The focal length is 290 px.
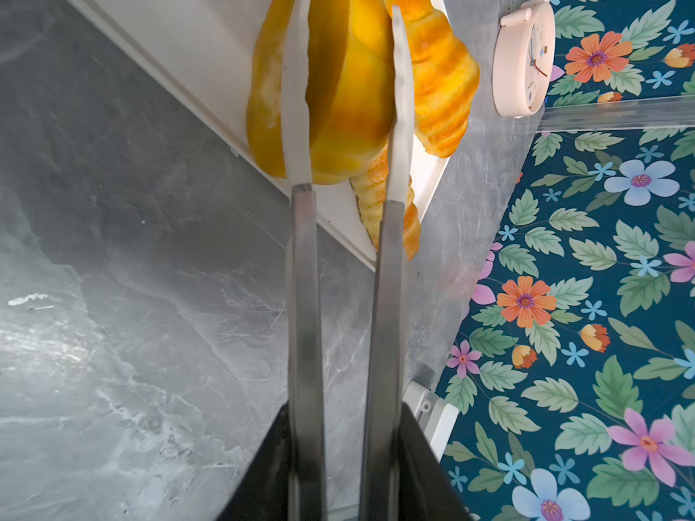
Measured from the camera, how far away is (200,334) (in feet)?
0.594

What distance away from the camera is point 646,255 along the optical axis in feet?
1.515

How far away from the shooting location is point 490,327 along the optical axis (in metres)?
0.542

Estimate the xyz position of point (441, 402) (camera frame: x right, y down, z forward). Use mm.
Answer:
(119, 168, 379)

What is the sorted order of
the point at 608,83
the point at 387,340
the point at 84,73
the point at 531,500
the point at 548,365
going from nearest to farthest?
the point at 387,340 → the point at 84,73 → the point at 531,500 → the point at 548,365 → the point at 608,83

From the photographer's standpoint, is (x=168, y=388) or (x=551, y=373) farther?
(x=551, y=373)

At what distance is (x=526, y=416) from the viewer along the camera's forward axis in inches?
18.35

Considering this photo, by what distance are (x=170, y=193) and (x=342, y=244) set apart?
0.428ft

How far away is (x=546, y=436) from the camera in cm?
44.4

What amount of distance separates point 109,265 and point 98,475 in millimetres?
109

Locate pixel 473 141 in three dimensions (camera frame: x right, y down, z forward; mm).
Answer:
(167, -149, 389)

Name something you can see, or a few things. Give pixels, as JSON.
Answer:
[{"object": "yellow ring donut", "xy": [347, 113]}]

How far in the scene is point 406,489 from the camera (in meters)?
0.075

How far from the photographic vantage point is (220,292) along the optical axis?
184 mm

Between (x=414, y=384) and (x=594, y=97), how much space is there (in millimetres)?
602

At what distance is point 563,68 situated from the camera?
533 millimetres

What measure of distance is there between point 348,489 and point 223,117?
15.17 inches

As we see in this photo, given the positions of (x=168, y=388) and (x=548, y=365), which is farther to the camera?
(x=548, y=365)
